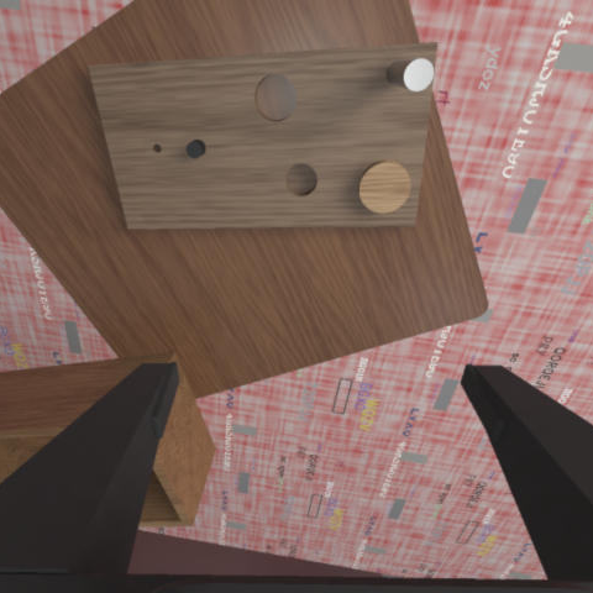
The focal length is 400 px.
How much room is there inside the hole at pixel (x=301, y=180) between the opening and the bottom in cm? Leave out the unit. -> 0.9
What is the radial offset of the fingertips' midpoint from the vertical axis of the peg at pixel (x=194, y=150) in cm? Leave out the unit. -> 8.1
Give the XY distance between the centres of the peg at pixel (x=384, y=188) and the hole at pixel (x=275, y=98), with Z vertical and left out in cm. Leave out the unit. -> 7.9
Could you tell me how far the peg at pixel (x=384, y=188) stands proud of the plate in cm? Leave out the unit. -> 0.8
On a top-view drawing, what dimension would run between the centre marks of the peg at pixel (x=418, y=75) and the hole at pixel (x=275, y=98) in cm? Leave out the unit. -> 6.5
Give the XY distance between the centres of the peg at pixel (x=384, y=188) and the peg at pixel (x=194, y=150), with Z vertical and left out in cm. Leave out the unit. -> 11.2
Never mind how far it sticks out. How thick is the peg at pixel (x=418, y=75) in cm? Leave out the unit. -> 1.1
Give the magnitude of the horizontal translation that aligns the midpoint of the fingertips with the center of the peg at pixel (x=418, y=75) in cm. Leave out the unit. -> 7.2
